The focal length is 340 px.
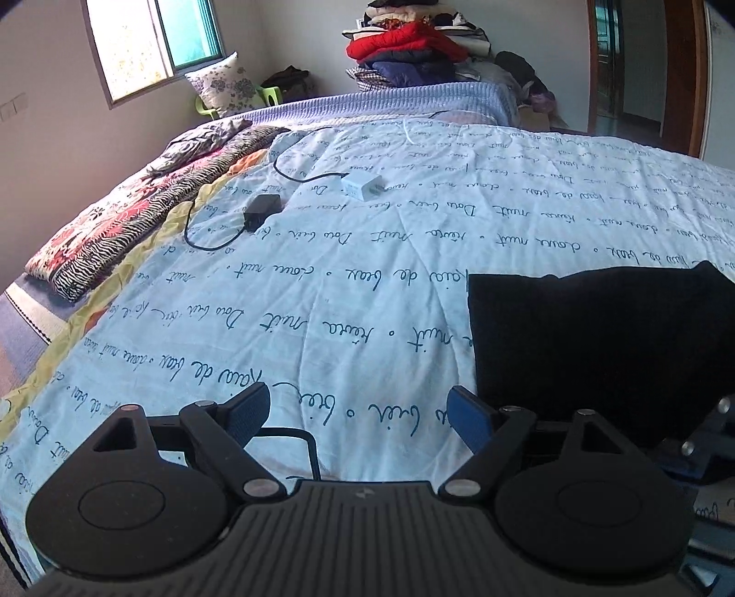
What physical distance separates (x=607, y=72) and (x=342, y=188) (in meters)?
4.282

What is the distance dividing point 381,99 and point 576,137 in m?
0.780

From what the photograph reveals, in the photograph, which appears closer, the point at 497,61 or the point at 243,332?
the point at 243,332

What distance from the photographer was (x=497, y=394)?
0.206 meters

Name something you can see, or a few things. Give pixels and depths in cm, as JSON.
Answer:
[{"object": "black adapter", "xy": [262, 207], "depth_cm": 49.1}, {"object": "patterned blanket", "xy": [133, 230], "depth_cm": 63.5}, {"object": "white charger", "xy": [363, 187], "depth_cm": 44.6}, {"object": "folded black pants", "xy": [596, 340], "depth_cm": 21.2}, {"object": "bed", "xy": [321, 294], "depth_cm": 31.0}]

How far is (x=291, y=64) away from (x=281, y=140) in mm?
2280

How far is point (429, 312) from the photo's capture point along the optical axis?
272mm

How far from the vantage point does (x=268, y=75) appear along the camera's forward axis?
227.5 centimetres

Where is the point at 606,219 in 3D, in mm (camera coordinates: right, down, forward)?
(295, -106, 332)

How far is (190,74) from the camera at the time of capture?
160.3 cm

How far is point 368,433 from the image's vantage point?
20.4cm

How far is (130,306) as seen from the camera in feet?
1.198

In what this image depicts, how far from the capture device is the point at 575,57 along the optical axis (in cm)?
156.6

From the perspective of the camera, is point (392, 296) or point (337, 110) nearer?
point (392, 296)

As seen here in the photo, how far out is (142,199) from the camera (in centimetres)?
76.0

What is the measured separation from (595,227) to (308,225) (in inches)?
13.57

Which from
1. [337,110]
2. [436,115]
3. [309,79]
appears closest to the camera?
[436,115]

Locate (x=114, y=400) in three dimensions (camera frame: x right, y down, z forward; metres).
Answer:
(-0.232, 0.088, 0.248)
